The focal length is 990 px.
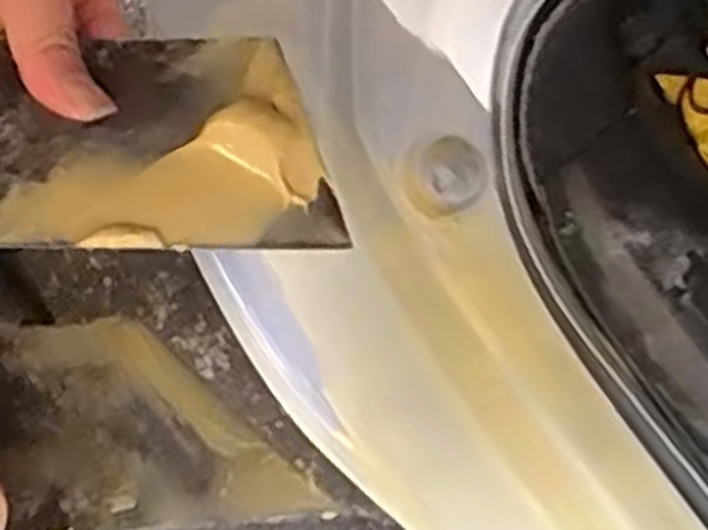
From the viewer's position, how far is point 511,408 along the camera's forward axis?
0.534 m

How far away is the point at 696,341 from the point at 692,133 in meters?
0.123

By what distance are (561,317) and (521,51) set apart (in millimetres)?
145

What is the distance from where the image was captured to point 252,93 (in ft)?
0.991

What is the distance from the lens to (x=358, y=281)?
544 mm

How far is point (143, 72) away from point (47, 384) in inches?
3.98

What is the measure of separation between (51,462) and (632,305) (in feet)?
1.125

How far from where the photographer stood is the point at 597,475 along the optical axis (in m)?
0.531

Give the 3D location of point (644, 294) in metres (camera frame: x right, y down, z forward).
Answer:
(0.139, 0.012, 0.518)

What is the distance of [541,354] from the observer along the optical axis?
53.1 cm

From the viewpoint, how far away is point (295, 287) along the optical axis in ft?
1.915

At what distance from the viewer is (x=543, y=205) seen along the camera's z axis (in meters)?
0.513

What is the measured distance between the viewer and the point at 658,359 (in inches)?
20.53

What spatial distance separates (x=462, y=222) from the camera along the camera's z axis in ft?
1.712

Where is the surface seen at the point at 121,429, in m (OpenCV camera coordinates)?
(-0.063, 0.044, 0.263)

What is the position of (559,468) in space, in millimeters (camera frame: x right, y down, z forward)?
(99, 101, 533)

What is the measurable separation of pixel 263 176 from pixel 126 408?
78 millimetres

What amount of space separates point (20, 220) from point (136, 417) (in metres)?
0.066
